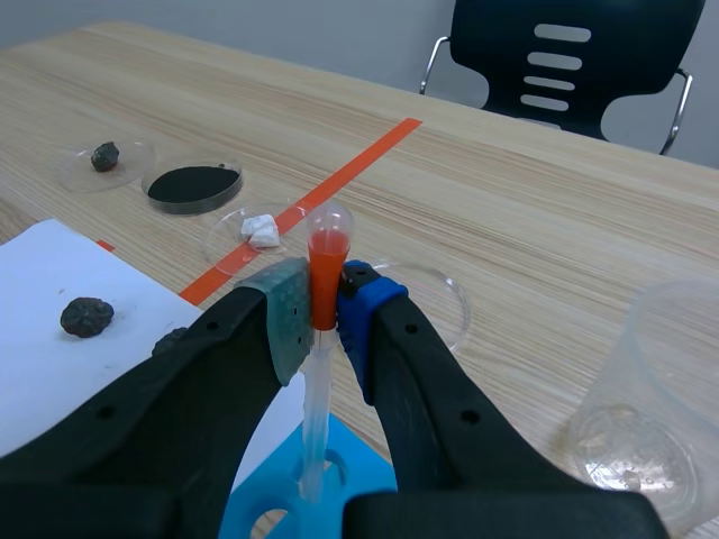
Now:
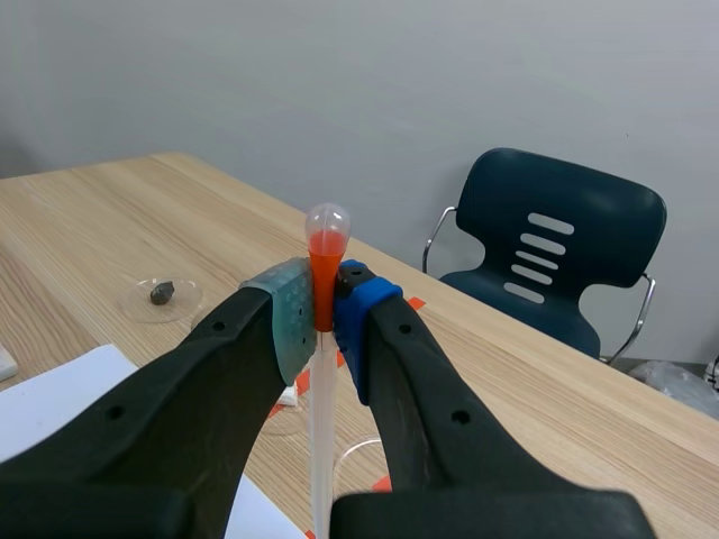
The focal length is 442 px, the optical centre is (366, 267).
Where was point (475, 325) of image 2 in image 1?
[486, 134]
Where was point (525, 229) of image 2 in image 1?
[532, 47]
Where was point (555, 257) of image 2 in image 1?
[570, 75]
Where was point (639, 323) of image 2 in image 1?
[674, 130]
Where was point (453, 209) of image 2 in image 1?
[446, 39]
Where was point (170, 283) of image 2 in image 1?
[111, 144]
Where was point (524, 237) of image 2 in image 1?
[531, 57]
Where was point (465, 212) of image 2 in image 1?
[460, 41]
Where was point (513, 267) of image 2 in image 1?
[523, 98]
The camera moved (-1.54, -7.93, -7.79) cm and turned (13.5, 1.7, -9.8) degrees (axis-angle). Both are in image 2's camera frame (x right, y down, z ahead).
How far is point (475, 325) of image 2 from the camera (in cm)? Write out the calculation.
In image 1: (486, 134)
Lens distortion: small
Corrected for the turn = (486, 134) rotated by (-13.5, -1.7, 9.8) degrees = (479, 262)
Parallax in y = 262 - 325 = -63 px
Pixels from centre = 262 - 267 = -5 px
Depth = (focal length · move down - pixels from centre · move ahead) / parallax = (442 · (-7.93) - (-5) · (-7.79)) / (-63) = (-3505.06 - 38.95) / (-63) = -3544.01 / (-63) = 56.3 cm
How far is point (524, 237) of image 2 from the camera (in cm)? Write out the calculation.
In image 1: (531, 57)
Lens distortion: small
Corrected for the turn = (531, 57) rotated by (-13.5, -1.7, 9.8) degrees = (527, 201)
Parallax in y = 201 - 237 = -36 px
Pixels from centre = 201 - 267 = -66 px
Depth = (focal length · move down - pixels from centre · move ahead) / parallax = (442 · (-7.93) - (-66) · (-7.79)) / (-36) = (-3505.06 - 514.14) / (-36) = -4019.2 / (-36) = 111.6 cm
